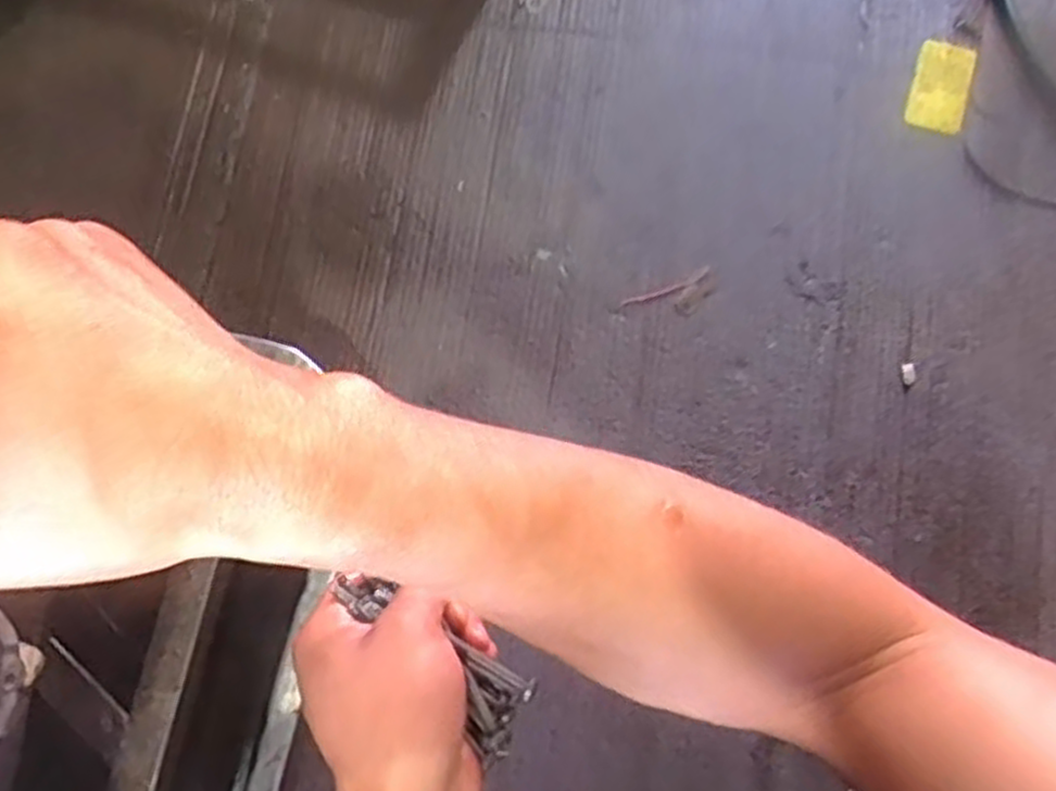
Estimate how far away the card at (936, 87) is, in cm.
76.7
